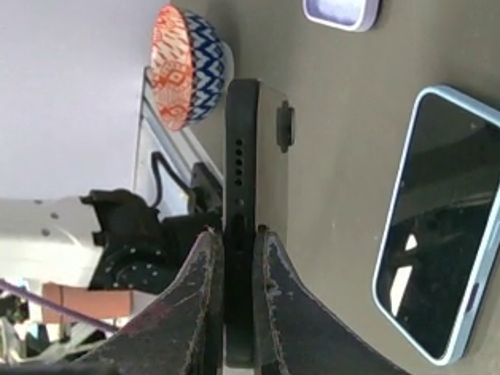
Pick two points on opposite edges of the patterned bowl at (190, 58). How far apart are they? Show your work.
Physical size: about 9.9 cm
Opposite edges: (191, 11), (191, 123)
Size in pixels = 123 - 11 = 112 px
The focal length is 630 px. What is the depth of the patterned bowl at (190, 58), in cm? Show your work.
Distance = focal length * physical size / size in pixels = 630 * 9.9 / 112 = 55.7 cm
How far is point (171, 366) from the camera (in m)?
0.073
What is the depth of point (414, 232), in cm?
36.8
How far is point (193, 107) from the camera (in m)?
0.555
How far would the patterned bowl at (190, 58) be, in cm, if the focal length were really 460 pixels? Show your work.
Distance = focal length * physical size / size in pixels = 460 * 9.9 / 112 = 40.7 cm
